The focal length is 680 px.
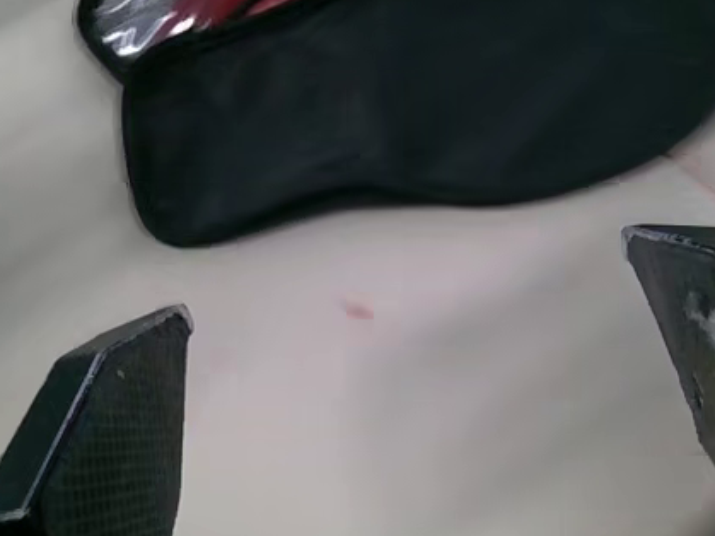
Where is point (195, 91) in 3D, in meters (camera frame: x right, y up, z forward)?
(-0.071, 0.077, 0.291)

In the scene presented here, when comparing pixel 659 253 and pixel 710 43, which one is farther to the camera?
pixel 710 43

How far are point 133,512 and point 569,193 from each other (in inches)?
7.87

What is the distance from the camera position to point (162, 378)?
9.0 centimetres

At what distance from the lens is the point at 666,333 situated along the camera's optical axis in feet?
0.304

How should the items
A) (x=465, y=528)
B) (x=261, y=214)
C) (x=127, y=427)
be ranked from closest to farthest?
(x=127, y=427) → (x=465, y=528) → (x=261, y=214)

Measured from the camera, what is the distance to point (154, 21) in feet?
1.084

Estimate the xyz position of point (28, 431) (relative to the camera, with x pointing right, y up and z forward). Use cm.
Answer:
(-3.3, -1.6, 6.6)

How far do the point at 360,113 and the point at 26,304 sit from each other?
0.482 feet

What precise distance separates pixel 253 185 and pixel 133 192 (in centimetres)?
5.0

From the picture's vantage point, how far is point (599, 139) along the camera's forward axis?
0.245 meters

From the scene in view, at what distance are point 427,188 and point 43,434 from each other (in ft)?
0.620

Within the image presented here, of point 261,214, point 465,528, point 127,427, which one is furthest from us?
point 261,214

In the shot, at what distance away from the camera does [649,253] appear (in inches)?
3.78

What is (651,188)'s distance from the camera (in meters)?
0.236

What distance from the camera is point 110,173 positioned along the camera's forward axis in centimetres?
27.6

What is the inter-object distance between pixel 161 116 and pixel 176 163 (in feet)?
0.099

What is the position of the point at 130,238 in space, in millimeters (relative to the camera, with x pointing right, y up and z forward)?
(-86, 11, 254)

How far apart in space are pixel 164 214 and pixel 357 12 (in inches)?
5.18

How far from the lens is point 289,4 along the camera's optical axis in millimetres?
315

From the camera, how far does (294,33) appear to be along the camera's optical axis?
30.5cm

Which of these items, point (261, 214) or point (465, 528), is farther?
point (261, 214)

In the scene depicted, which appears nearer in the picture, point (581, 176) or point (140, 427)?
point (140, 427)
